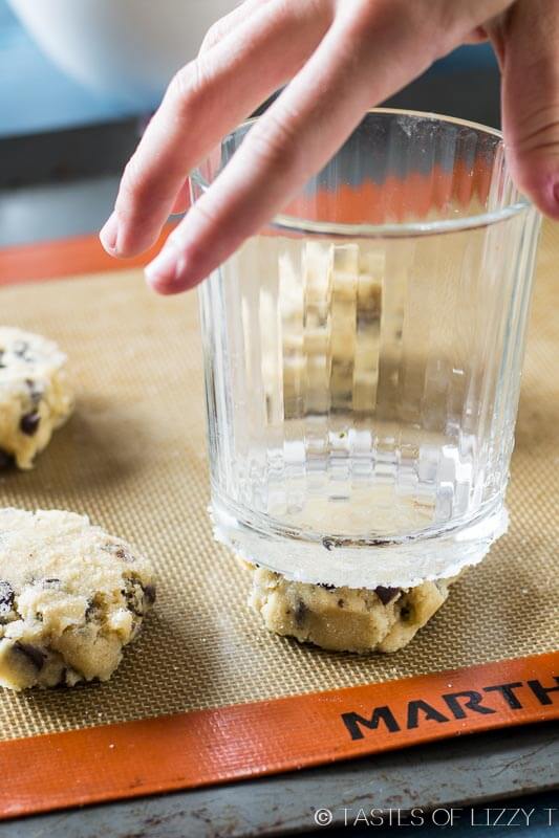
> So how long's the glass rim? A rough figure will do.
about 74 mm
> Give me the width of the clear drinking glass, please. A rough figure will do.
about 83 mm
